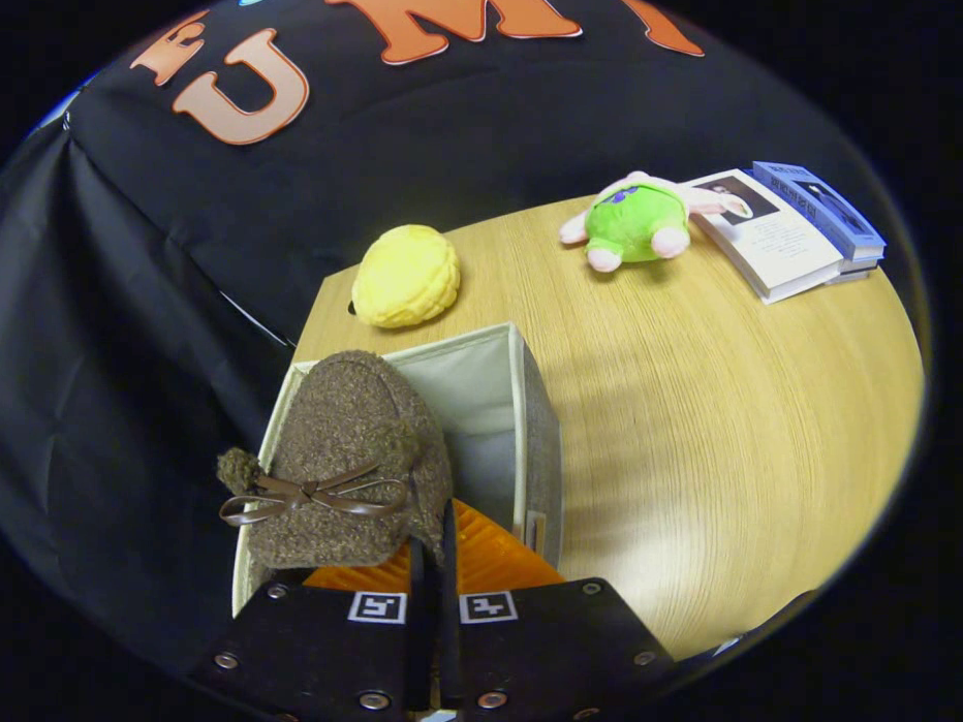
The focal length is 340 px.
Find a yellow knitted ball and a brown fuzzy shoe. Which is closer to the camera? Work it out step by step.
Yellow knitted ball: at (409, 276), depth ~ 41.7 cm
Brown fuzzy shoe: at (354, 491), depth ~ 11.8 cm
Compare the depths: 11.8 < 41.7
Answer: brown fuzzy shoe
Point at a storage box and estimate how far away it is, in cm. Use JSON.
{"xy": [473, 374], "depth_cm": 23.0}
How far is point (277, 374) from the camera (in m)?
0.882
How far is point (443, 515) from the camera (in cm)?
12.1
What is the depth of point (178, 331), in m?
0.650
